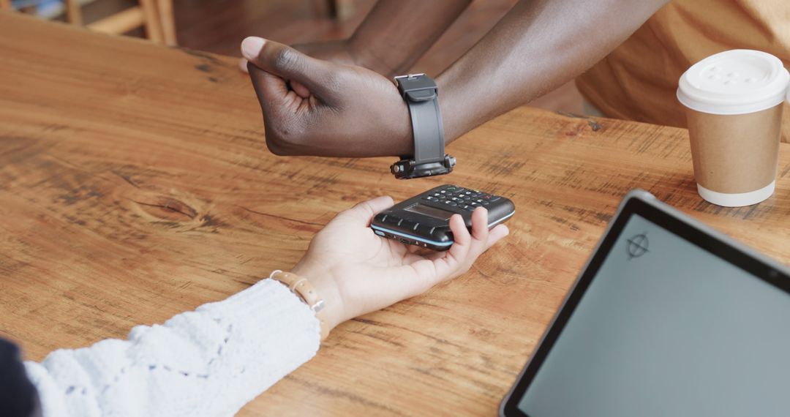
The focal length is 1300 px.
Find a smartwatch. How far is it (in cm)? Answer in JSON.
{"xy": [423, 129], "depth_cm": 100.6}
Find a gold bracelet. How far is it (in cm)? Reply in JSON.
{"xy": [304, 295], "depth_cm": 89.0}
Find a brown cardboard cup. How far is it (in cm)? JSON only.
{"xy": [736, 154], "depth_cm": 94.1}
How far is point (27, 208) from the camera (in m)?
1.071
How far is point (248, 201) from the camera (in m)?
1.048
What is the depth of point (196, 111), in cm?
119.2
